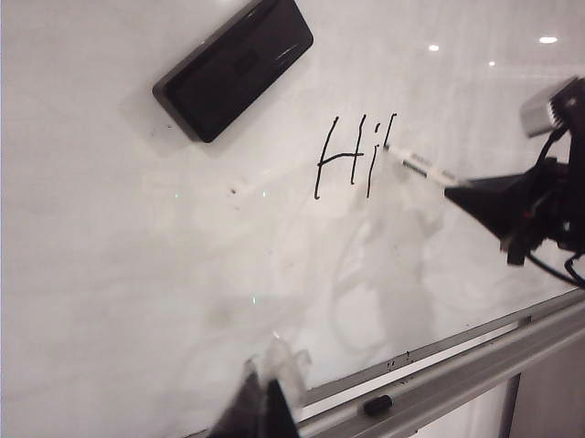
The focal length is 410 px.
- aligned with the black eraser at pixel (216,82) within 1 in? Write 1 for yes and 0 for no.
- 0
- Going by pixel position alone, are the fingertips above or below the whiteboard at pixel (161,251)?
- below
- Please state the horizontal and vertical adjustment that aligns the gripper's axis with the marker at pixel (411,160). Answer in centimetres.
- 12.4 cm to the right, 7.8 cm down
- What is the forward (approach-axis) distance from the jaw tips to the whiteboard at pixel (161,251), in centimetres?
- 20.6 cm
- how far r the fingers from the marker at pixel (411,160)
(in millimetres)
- 382 mm
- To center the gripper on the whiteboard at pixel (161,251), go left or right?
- left
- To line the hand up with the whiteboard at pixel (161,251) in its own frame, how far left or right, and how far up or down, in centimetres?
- 10.1 cm to the left, 9.9 cm down
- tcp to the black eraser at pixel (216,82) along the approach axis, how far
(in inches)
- 9.3 in
